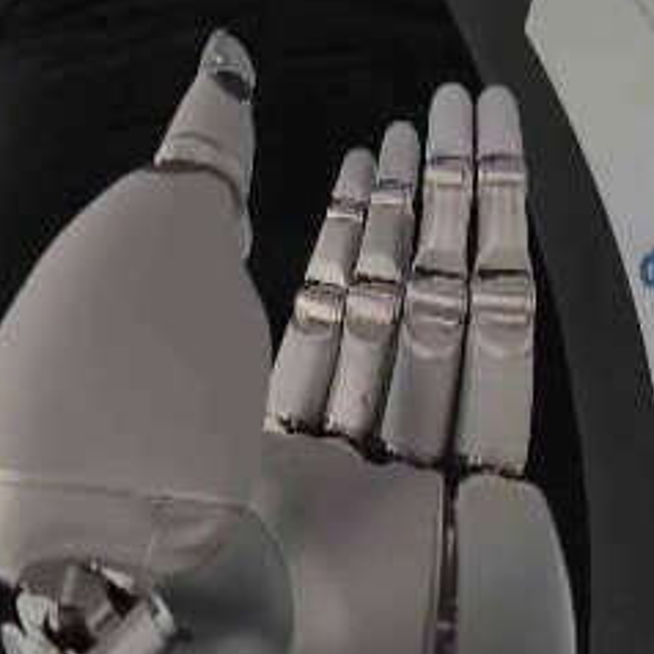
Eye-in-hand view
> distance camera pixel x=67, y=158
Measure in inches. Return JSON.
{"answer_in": 32.5}
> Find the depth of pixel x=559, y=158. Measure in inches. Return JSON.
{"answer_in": 12.2}
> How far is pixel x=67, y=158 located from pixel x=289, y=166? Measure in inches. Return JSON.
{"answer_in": 25.6}
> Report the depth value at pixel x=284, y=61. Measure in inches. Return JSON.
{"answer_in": 33.1}
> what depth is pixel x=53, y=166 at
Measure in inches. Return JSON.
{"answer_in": 32.2}
